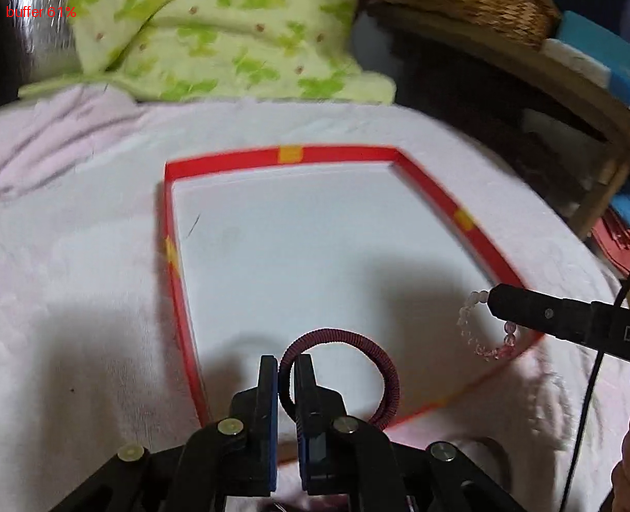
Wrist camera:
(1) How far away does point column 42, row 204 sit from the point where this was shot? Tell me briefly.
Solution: It's about 0.260 metres away.
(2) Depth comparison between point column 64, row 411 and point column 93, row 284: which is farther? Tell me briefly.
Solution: The farther one is point column 93, row 284.
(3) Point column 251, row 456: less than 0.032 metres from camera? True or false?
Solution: False.
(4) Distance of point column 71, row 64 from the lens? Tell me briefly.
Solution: Estimated at 0.523 metres.
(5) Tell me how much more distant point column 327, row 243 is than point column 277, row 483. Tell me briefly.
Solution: Close to 0.121 metres.
